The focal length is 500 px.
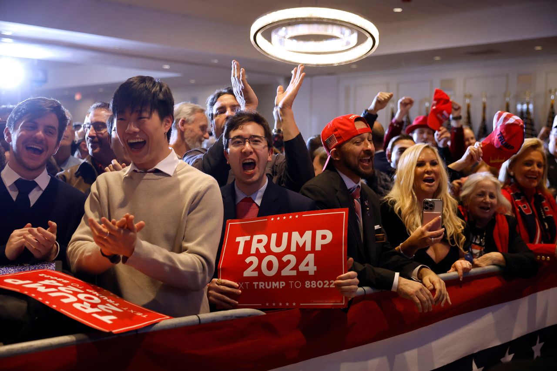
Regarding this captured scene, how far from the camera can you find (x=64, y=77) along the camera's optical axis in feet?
47.4

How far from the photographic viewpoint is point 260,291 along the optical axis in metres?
1.83

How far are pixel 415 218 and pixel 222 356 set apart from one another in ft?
5.02

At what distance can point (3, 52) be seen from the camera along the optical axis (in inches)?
415

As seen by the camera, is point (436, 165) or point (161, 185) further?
point (436, 165)

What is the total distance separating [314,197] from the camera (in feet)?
7.77

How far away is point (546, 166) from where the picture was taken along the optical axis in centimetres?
369

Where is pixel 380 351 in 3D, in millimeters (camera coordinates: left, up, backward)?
(-423, -688, -2084)

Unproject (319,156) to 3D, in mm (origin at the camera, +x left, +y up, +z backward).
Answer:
(-341, 239, -4223)

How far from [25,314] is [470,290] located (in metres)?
2.04

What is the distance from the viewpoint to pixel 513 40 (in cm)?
848

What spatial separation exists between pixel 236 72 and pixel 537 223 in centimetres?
239

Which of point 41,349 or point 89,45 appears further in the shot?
point 89,45

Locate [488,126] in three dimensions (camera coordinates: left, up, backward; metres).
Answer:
(-4.24, 1.20, -10.14)

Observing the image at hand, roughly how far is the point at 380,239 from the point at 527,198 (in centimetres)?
177

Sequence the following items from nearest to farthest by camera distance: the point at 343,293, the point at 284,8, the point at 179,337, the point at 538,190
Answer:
the point at 179,337 < the point at 343,293 < the point at 538,190 < the point at 284,8

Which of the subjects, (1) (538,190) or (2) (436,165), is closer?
(2) (436,165)

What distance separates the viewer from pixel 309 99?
40.7 feet

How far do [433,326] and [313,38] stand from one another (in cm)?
791

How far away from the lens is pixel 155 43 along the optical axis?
898 centimetres

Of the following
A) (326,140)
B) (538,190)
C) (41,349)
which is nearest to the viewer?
(41,349)

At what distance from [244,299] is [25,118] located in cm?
121

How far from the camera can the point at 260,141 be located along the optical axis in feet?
7.29
